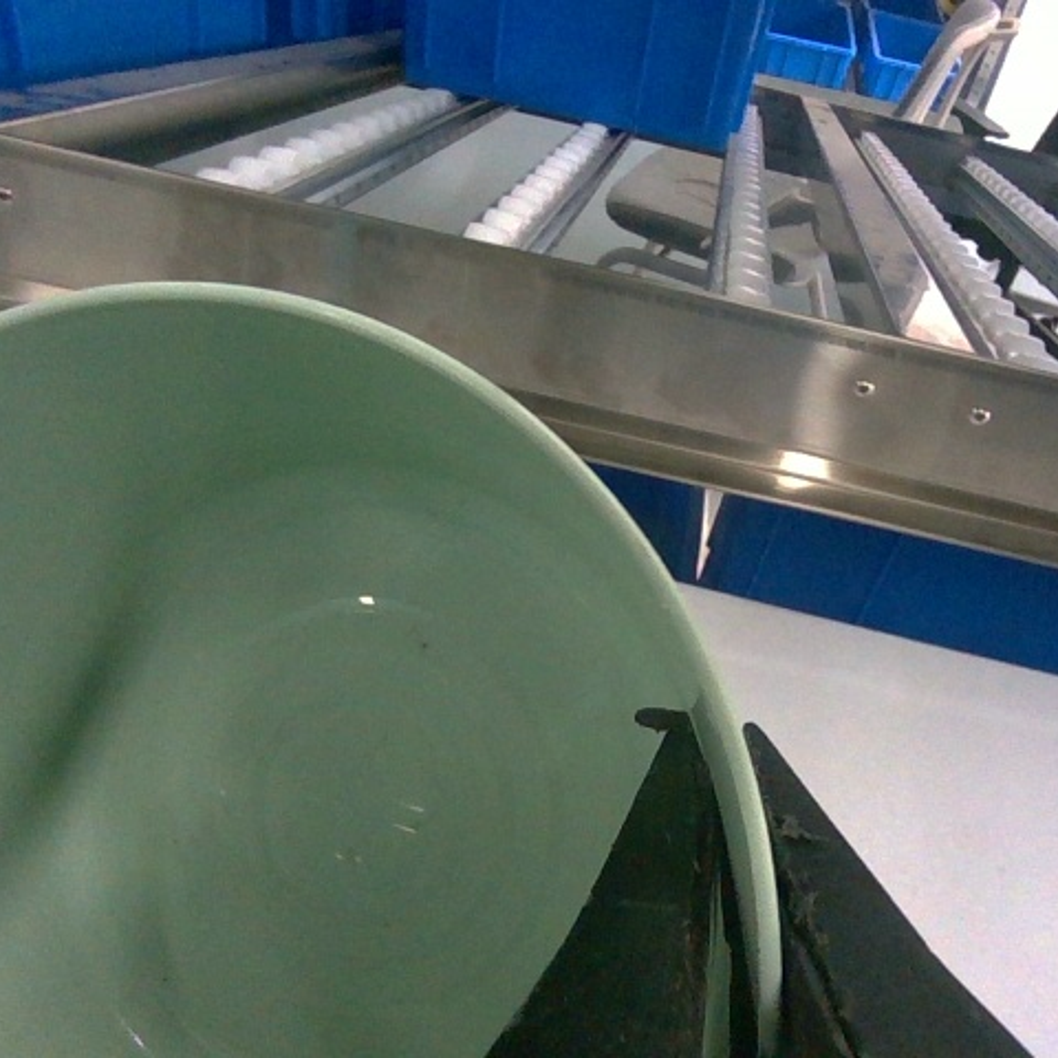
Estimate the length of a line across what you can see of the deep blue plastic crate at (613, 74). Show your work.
True size ≈ 32.3 cm
Edge pixels: (408, 74), (752, 74)
Size in pixels = 752 - 408 = 344 px
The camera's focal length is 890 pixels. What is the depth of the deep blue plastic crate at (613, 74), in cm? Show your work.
Distance = focal length × true size / size in pixels = 890 × 32.3 / 344 = 83.6 cm
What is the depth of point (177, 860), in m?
0.120
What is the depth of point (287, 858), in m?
0.120
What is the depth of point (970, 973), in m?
0.391
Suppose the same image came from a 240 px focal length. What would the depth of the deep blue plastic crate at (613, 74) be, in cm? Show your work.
Distance = focal length × true size / size in pixels = 240 × 32.3 / 344 = 22.5 cm
